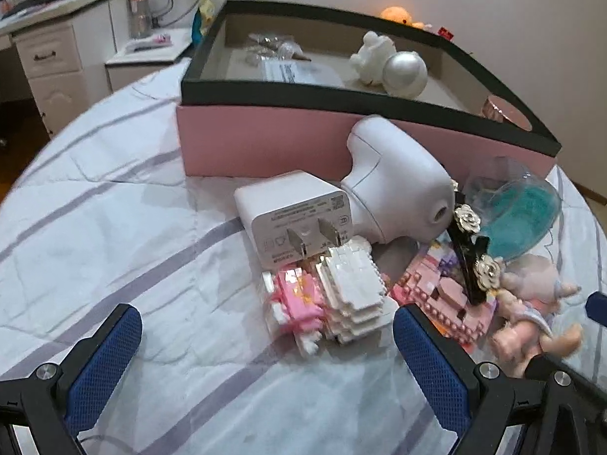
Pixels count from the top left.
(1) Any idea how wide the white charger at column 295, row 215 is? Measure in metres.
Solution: 0.040
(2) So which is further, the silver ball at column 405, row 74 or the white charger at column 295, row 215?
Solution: silver ball
